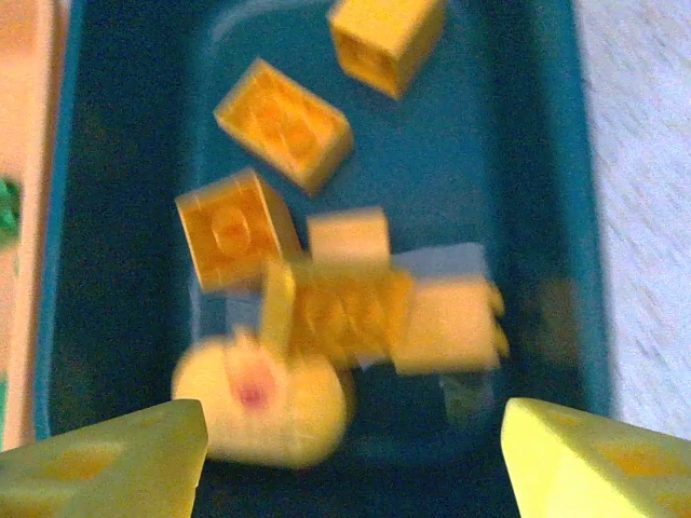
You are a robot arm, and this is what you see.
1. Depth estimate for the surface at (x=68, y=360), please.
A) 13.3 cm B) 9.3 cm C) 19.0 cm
A
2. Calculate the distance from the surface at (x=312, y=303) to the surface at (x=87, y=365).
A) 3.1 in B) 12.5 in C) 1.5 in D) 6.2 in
A
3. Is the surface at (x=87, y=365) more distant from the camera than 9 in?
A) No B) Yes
A
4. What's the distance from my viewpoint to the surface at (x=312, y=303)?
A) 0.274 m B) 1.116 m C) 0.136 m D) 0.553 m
C
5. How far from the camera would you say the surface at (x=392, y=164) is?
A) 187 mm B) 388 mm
A
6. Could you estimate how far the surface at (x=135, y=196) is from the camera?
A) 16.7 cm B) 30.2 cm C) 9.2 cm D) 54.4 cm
A
